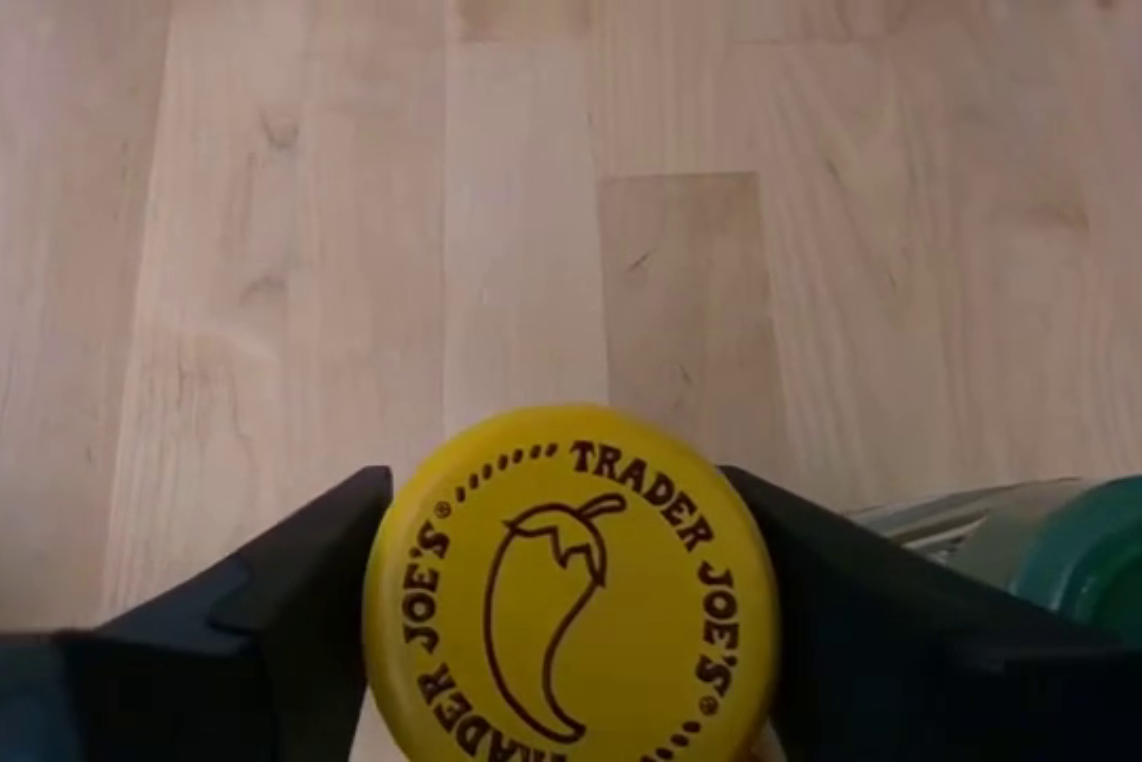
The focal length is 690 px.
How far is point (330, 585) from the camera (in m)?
0.075
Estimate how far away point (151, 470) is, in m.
0.193
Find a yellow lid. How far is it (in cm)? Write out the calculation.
Location: (572, 612)
Edges: (366, 584), (772, 584)
Size in pixels = 772 - 366 = 406 px
Actual size ≈ 4.6 cm
Depth = focal length * actual size / size in pixels = 690 * 4.6 / 406 = 7.8 cm
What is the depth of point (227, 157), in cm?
21.6
